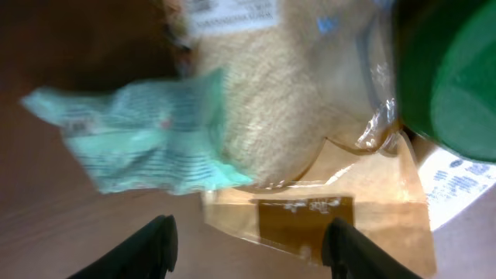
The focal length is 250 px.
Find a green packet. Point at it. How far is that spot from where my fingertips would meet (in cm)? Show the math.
Where the fingertips would meet: pixel (245, 231), depth ≈ 9.5 cm
Green packet: pixel (143, 131), depth ≈ 14.6 cm
Forward = object depth - fingertip depth = 14.6 - 9.5 = 5.1 cm
Right of the fingertips ≈ -5.9 cm
Down from the fingertips ≈ -3.9 cm
Straight-line distance = sqrt(forward^2 + right^2 + down^2) = sqrt(5.1^2 + (-5.9)^2 + (-3.9)^2) = 8.7 cm
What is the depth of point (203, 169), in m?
0.14
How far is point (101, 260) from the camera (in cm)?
6.2
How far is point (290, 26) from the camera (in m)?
0.12
